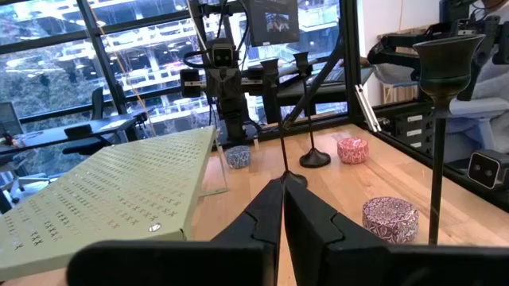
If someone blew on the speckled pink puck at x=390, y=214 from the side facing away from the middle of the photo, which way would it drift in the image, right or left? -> Left.
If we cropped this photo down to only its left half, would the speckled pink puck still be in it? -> No.
